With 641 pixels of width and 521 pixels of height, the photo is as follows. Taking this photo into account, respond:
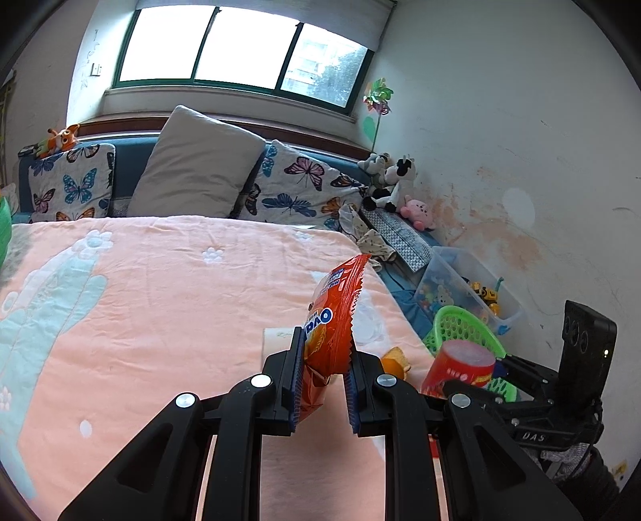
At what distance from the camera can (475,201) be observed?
0.996 meters

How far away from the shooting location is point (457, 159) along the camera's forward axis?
3.462 ft

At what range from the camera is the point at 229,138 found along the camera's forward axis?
938 millimetres

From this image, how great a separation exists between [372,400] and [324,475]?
20.6 cm

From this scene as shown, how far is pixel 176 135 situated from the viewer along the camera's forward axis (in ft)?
2.731

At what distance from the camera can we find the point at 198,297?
0.328 metres

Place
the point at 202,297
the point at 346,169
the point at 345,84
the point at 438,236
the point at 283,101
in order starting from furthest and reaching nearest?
the point at 345,84, the point at 283,101, the point at 346,169, the point at 438,236, the point at 202,297

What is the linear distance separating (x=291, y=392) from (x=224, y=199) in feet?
3.559

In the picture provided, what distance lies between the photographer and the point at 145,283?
12.16 inches

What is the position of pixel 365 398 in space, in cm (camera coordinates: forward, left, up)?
(7.2, -1.5, -4.1)

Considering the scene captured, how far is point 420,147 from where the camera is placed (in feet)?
4.151

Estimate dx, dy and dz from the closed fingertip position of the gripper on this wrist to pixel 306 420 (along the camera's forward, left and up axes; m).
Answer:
(0.110, 0.014, -0.130)

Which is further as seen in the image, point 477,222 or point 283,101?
point 283,101

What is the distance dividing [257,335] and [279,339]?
6.9 cm

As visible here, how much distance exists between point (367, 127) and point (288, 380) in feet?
5.954

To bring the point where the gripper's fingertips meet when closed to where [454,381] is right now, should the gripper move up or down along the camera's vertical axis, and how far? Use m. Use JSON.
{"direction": "down", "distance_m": 0.052}

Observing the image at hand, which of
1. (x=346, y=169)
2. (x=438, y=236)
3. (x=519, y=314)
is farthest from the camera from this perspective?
(x=346, y=169)

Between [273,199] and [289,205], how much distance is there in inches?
3.08

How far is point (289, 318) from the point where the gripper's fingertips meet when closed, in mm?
231

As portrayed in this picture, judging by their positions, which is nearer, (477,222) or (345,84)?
(477,222)

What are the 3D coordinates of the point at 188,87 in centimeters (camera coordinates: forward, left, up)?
(118.3, 92.3, 130.6)

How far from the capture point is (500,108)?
75.3 centimetres

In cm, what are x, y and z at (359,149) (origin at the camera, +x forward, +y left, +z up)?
(158.3, -28.5, 87.2)

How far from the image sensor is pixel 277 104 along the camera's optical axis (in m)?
1.524

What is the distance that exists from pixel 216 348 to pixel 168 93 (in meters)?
1.853

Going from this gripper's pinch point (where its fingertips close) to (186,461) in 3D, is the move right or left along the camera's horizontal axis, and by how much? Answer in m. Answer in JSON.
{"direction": "left", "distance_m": 0.035}

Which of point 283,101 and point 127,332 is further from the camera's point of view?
point 283,101
